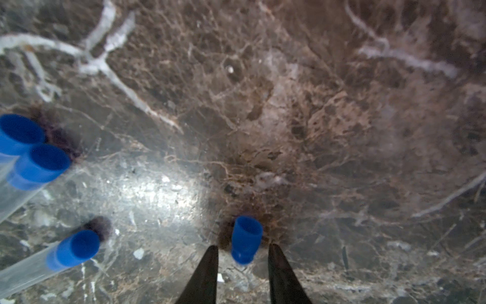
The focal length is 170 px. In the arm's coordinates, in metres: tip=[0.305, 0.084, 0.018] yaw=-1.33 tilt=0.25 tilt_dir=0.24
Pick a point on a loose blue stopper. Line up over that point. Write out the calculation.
Loose blue stopper: pixel (247, 238)
Going straight down, the gripper lands at: (241, 253)
Gap right in the picture: about 0.003 m
Gap up in the picture: about 0.015 m
Picture right, in the arm's axes = (cos(yaw), sin(yaw)) = (cos(-1.33), sin(-1.33)) = (0.238, -0.971)
Picture up, in the arm's axes = (-sin(yaw), cos(yaw)) = (0.971, 0.238)
Move = gap right * picture right + gap up * picture up = 0.003 * (0.238, -0.971) + 0.015 * (0.971, 0.238) = (0.015, 0.001) m
Goal = tip + move = (0.305, 0.084) + (0.015, 0.001) = (0.320, 0.085) m
Length of the move = sqrt(0.015^2 + 0.001^2) = 0.015 m
Lined up already (within 0.02 m)? 0.015 < 0.02, so yes
